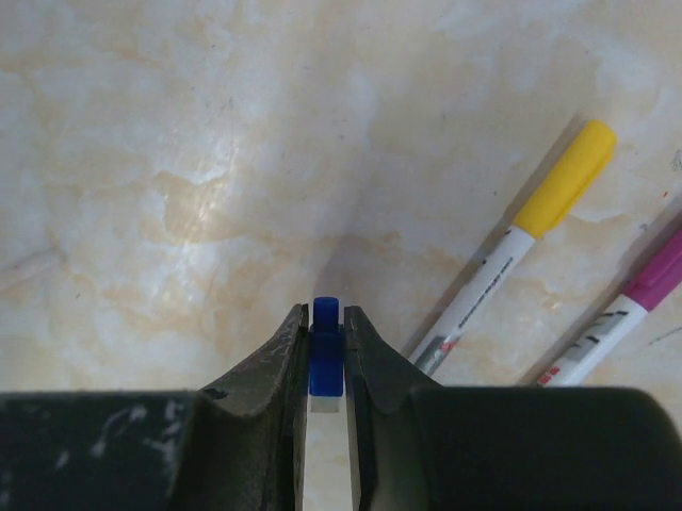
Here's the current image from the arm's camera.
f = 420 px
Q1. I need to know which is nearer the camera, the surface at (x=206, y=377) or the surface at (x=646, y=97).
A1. the surface at (x=646, y=97)

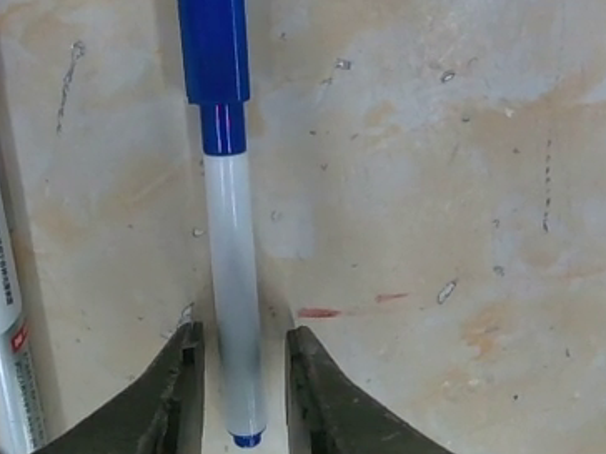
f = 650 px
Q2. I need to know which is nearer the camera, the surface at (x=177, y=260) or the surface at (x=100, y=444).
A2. the surface at (x=100, y=444)

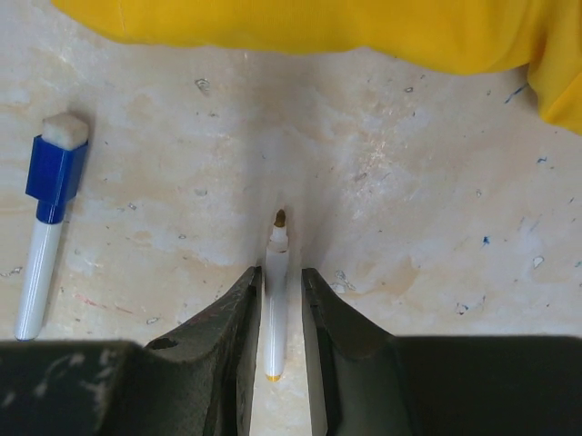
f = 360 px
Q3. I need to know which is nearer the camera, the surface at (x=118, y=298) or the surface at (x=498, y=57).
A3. the surface at (x=498, y=57)

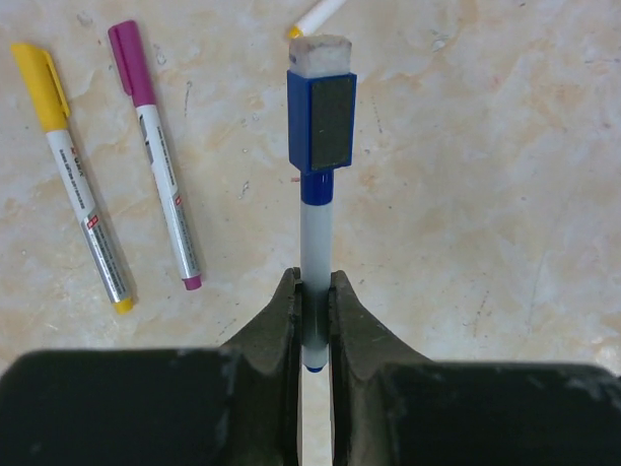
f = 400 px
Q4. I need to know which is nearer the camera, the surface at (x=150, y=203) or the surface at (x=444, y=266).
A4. the surface at (x=150, y=203)

